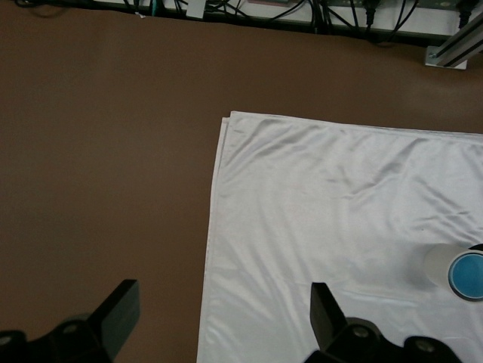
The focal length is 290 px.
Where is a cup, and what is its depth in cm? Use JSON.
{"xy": [453, 266], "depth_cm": 51.1}
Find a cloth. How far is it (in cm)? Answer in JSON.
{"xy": [343, 206], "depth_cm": 61.1}
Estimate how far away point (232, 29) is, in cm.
64.1
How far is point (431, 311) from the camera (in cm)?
59.3
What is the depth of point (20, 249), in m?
0.667
